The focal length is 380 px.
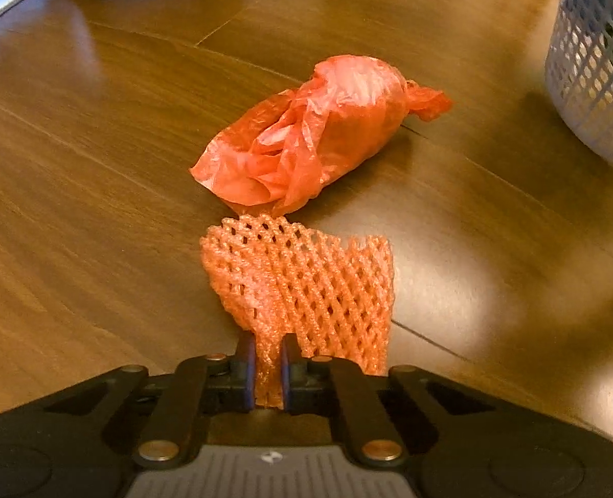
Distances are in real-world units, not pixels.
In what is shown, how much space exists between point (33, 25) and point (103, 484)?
20.10 inches

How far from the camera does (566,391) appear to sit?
194mm

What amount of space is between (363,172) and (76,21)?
37.0 cm

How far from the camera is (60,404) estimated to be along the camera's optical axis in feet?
0.218

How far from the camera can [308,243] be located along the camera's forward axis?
0.593ft

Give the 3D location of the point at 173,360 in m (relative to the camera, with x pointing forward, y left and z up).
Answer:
(0.181, 0.068, -0.058)

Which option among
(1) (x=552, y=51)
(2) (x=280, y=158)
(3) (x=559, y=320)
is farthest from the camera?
(1) (x=552, y=51)

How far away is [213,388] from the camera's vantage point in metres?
0.095

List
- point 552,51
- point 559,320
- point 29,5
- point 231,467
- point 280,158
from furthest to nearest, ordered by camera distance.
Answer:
point 29,5 → point 552,51 → point 559,320 → point 280,158 → point 231,467

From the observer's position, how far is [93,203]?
0.215 meters

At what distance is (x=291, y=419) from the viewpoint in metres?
0.175

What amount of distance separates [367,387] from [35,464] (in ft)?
0.238

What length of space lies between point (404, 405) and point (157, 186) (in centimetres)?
20.1

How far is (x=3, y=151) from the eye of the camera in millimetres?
226

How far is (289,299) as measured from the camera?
0.551 feet

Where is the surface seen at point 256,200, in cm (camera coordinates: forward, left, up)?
(19.0, 2.5, 2.5)

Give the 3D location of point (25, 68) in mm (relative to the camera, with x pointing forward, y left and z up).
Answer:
(274, 283, 188)

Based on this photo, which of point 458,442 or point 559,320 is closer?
point 458,442

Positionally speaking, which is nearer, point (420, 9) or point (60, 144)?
point (60, 144)

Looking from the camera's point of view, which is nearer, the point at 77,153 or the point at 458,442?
the point at 458,442

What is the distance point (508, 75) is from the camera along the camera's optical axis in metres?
0.335

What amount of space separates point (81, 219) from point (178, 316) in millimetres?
94

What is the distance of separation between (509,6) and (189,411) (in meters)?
0.656
